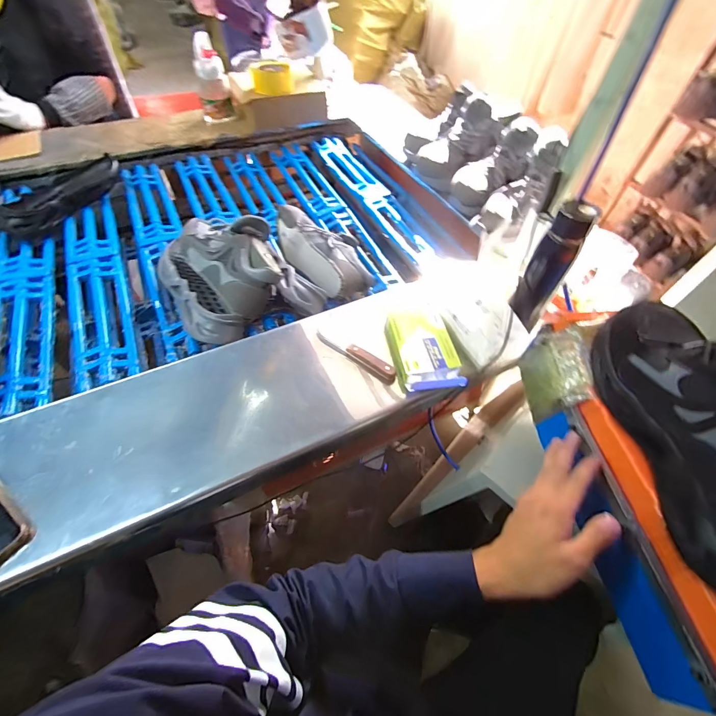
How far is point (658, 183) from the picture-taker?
115.9 centimetres

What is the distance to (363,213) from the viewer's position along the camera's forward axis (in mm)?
946

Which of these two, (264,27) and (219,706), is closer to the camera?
(219,706)

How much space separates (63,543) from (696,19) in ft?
7.839

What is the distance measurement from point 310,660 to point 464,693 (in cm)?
27.1

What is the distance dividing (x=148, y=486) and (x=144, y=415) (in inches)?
4.17

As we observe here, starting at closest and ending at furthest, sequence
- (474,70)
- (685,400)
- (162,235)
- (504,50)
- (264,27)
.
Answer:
1. (685,400)
2. (162,235)
3. (264,27)
4. (504,50)
5. (474,70)

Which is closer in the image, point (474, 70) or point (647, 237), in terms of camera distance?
point (647, 237)

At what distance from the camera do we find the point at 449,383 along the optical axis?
549 millimetres

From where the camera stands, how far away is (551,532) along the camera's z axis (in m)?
0.339

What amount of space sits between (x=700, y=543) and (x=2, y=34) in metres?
1.752

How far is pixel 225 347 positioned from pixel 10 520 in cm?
33.2

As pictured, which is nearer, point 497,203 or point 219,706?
point 219,706

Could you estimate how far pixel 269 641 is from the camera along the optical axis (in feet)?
1.046

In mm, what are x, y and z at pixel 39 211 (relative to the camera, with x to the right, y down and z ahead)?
(-728, -335, 812)

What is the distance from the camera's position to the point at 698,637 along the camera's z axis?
0.311 metres

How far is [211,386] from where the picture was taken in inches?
21.84

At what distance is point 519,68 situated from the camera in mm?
1865

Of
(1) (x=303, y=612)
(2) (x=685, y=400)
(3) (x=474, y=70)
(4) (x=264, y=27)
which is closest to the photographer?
(2) (x=685, y=400)

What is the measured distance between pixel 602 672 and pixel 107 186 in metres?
1.729

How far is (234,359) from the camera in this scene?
581mm

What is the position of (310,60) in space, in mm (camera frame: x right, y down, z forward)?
(-157, -978, 1170)

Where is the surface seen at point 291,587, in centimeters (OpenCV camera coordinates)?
(-7.1, 24.8, 38.4)
